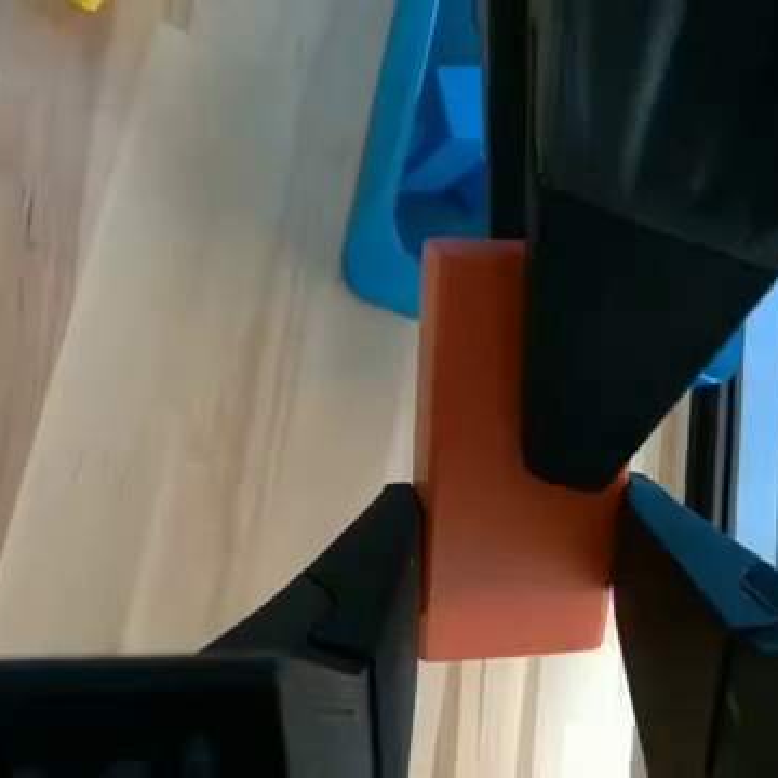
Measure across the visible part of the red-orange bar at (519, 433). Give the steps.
Physical span: about 5.8 cm
Edges: (519, 240), (519, 655)
Apparent span = 655 - 240 = 415 px
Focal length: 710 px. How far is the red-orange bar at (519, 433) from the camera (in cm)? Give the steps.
Depth = focal length * physical span / apparent span = 710 * 5.8 / 415 = 9.9 cm
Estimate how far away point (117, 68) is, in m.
0.269
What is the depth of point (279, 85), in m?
0.303
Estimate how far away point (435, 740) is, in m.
0.301
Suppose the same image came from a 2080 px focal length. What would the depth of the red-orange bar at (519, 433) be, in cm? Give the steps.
Depth = focal length * physical span / apparent span = 2080 * 5.8 / 415 = 29.1 cm
